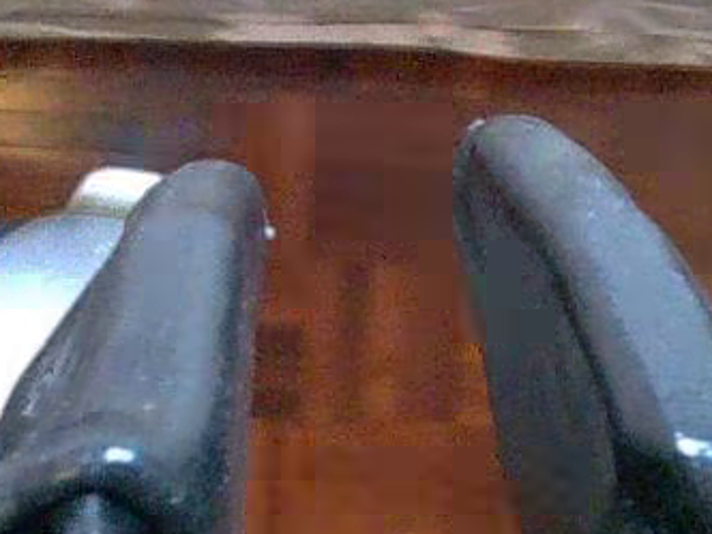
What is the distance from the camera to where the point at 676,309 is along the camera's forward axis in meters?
0.065

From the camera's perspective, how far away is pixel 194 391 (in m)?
0.060

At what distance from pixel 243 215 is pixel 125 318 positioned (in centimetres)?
2.1

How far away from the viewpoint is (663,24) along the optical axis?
39.2 cm

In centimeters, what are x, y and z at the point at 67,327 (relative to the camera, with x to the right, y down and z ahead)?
(-2.3, 0.5, 6.5)

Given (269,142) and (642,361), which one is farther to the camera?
(269,142)

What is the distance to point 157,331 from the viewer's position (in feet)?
0.205

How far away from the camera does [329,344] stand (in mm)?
722

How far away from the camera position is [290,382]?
726 mm

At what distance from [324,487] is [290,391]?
96 mm

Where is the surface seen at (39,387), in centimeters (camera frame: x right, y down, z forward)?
(-2.4, 0.9, 6.2)

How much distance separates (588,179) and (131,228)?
0.042 m

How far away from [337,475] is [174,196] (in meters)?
0.699

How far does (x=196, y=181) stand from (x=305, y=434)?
26.53 inches

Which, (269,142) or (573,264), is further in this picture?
(269,142)

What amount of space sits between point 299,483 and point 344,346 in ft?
0.430

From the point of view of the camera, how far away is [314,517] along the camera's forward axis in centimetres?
75.6

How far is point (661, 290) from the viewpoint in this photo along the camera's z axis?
0.067m

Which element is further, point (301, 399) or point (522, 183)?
point (301, 399)

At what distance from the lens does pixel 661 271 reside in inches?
2.71

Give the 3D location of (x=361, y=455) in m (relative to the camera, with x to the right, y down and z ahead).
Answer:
(0.002, 0.166, 0.750)
